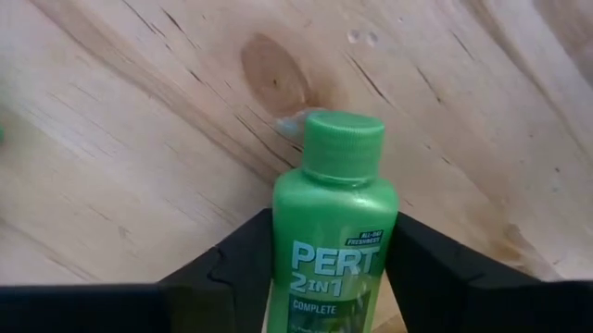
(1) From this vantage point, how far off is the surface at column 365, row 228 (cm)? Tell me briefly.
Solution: 8.2 cm.
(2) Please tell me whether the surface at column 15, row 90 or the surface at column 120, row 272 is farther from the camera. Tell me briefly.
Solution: Looks like the surface at column 120, row 272.
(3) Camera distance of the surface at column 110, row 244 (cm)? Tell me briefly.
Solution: 11.6 cm.
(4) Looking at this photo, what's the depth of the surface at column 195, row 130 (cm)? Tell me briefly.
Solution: Depth: 9.8 cm.
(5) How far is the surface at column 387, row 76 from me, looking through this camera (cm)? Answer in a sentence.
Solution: It's 9.1 cm away.
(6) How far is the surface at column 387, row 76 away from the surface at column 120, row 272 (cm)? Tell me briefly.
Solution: Best guess: 12.6 cm.
